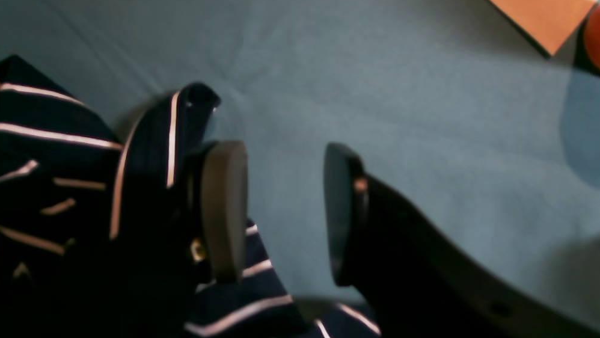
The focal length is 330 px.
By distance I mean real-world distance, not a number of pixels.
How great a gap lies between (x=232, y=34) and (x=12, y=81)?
14.1 centimetres

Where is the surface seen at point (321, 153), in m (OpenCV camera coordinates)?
(0.015, -0.011, 0.233)

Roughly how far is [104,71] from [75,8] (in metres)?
0.050

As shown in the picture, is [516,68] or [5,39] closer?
[5,39]

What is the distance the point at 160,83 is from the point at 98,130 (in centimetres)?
5.2

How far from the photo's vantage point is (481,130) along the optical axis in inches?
9.95

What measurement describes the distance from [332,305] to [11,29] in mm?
289

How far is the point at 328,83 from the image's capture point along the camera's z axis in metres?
0.242

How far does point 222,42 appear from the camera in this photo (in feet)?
0.772

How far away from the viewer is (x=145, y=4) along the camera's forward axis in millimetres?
232

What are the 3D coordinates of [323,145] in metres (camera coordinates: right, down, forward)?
(0.016, -0.016, 0.234)

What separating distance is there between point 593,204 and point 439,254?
27.0 centimetres

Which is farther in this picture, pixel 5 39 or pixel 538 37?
pixel 538 37

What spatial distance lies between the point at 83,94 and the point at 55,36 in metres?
0.046

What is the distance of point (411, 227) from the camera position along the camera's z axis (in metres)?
0.075

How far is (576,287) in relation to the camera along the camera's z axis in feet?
0.800

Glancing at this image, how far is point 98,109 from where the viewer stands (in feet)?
0.713

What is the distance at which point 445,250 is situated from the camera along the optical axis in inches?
2.67

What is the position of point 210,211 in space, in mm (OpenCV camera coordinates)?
(-23, 11, 82)

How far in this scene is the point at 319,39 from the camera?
0.246 m
